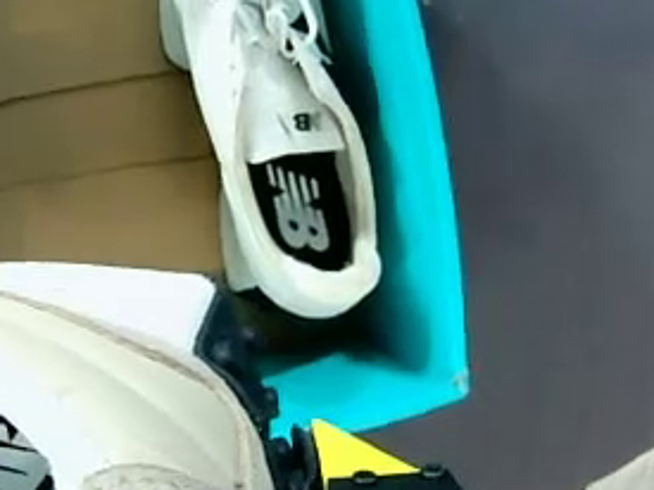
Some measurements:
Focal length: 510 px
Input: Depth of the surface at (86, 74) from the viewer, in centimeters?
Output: 31.3 cm
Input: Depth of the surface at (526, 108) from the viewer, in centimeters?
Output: 41.0 cm
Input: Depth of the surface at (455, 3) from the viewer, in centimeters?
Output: 39.0 cm
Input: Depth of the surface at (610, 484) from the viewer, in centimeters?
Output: 97.5 cm
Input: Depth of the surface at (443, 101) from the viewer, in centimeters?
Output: 38.9 cm
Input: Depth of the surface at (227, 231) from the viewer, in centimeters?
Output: 33.1 cm
